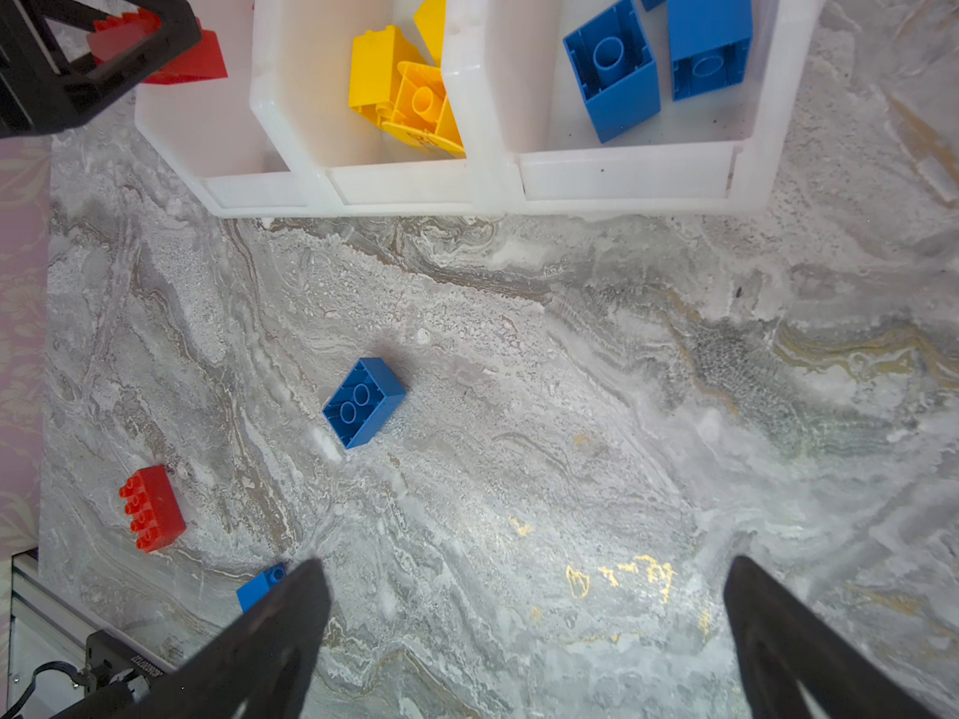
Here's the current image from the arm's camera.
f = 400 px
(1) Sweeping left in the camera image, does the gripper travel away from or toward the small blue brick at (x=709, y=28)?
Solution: Away from
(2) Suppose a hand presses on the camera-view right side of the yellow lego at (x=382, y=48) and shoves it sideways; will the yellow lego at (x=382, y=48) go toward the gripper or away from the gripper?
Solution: Away from the gripper
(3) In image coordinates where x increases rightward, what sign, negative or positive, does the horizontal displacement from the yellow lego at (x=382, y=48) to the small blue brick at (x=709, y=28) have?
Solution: Positive
